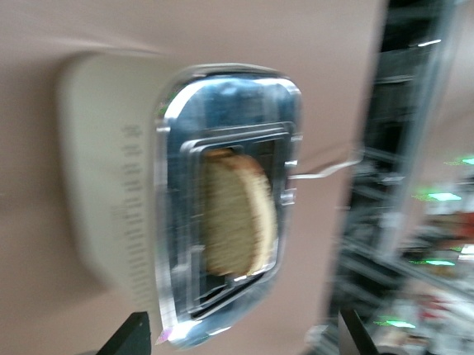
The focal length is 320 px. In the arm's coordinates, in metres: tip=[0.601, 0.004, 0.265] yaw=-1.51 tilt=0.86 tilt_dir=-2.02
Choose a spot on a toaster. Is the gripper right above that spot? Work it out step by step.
Toaster: pixel (106, 190)
Where the gripper would land: (137, 229)
Error right in the image ~ 0.001 m
Error up in the image ~ 0.015 m
Image right, in the arm's axes = (cos(yaw), sin(yaw)) = (cos(-1.51), sin(-1.51)) = (0.061, -0.998)
Image up, in the arm's axes = (-sin(yaw), cos(yaw)) = (0.998, 0.061)
Move = error right * image right + error up * image up = 0.001 * (0.061, -0.998) + 0.015 * (0.998, 0.061) = (0.015, 0.000) m
New position = tip + move = (0.601, 0.004) + (0.015, 0.000) = (0.616, 0.004) m
Distance to move = sqrt(0.015**2 + 0.000**2) = 0.015 m
Lined up (within 0.02 m)? 0.015 < 0.02, so yes
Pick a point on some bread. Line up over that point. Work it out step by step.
Bread: pixel (239, 212)
Where the gripper would land: (137, 229)
Error right in the image ~ 0.059 m
Error up in the image ~ 0.008 m
Image right, in the arm's axes = (cos(yaw), sin(yaw)) = (cos(-1.51), sin(-1.51)) = (0.061, -0.998)
Image up, in the arm's axes = (-sin(yaw), cos(yaw)) = (0.998, 0.061)
Move = error right * image right + error up * image up = 0.059 * (0.061, -0.998) + 0.008 * (0.998, 0.061) = (0.012, -0.058) m
New position = tip + move = (0.601, 0.004) + (0.012, -0.058) = (0.613, -0.054) m
Distance to move = sqrt(0.012**2 + (-0.058)**2) = 0.059 m
Lined up to begin with (within 0.02 m)? 0.059 >= 0.02, so no
